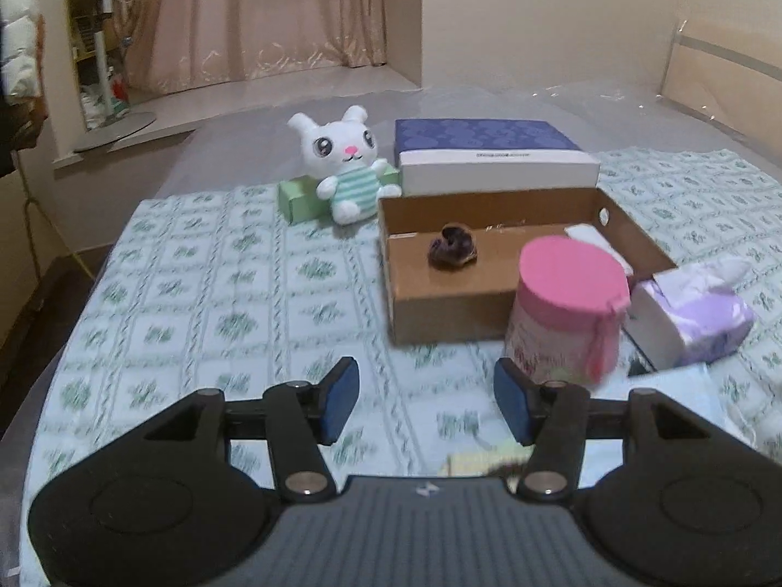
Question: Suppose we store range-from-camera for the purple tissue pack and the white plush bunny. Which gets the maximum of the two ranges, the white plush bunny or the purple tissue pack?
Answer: the white plush bunny

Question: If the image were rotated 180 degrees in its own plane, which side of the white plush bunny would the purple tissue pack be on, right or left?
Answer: left

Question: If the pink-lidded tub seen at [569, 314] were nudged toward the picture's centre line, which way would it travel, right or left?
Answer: left

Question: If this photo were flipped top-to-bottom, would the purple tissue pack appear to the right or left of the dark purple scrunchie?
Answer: right

